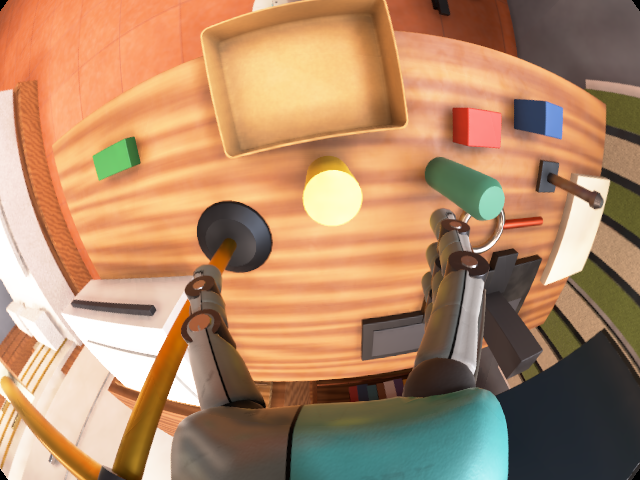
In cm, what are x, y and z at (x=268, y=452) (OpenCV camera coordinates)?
(-0.7, 3.0, 2.3)

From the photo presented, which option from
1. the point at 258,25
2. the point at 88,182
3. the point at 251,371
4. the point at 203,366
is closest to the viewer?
the point at 203,366

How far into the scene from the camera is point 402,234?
1.128 ft

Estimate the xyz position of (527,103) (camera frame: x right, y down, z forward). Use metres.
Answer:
(0.301, -0.198, 0.208)

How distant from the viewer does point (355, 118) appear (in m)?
0.262

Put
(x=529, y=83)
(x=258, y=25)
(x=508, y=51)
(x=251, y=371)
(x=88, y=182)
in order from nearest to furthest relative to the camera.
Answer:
1. (x=258, y=25)
2. (x=529, y=83)
3. (x=88, y=182)
4. (x=251, y=371)
5. (x=508, y=51)

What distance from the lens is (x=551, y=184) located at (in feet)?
0.924

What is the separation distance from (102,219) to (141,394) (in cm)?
38.1

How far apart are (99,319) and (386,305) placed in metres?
0.528

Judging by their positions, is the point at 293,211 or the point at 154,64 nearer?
the point at 293,211

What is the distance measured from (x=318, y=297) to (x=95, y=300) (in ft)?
1.511

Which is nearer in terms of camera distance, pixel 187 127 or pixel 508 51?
pixel 187 127

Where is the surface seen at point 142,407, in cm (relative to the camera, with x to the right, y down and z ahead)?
(-12.4, 11.7, 10.3)

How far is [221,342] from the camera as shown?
0.072 meters

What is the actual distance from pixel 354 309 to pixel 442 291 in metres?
0.373

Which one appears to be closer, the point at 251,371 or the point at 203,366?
the point at 203,366

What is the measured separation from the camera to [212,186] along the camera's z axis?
302mm

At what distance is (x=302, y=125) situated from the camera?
10.47 inches

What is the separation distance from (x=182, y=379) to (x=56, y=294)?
5.923 ft

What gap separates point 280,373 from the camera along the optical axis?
20.68 inches

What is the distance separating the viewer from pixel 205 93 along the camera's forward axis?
24.0cm

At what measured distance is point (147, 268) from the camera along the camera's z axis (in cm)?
36.8

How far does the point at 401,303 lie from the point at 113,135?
581mm
